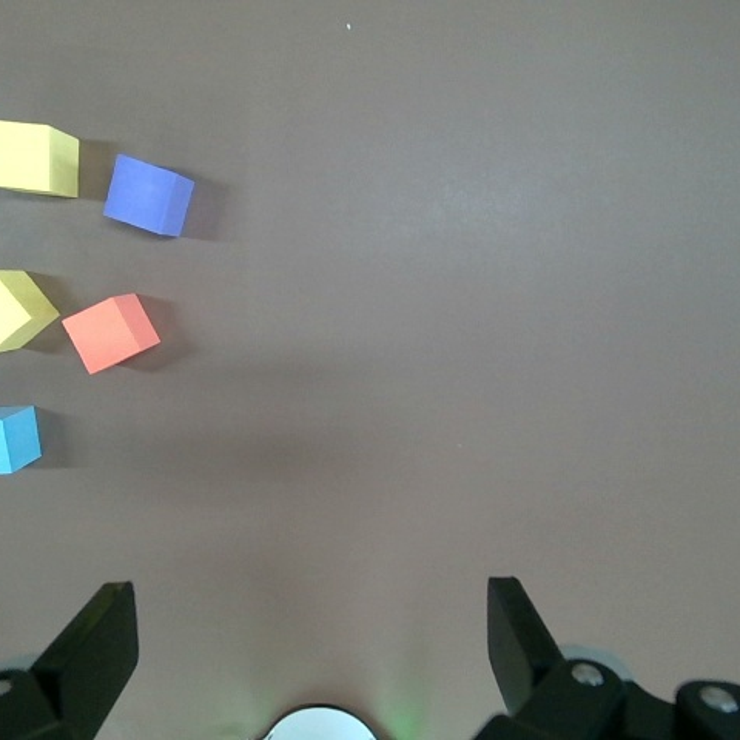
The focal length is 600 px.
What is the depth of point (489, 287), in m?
0.640
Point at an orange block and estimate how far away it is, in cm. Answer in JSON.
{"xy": [113, 330], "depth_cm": 59.1}
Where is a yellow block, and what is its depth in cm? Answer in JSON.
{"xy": [31, 158], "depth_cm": 56.3}
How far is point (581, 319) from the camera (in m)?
0.644
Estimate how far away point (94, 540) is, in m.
0.698
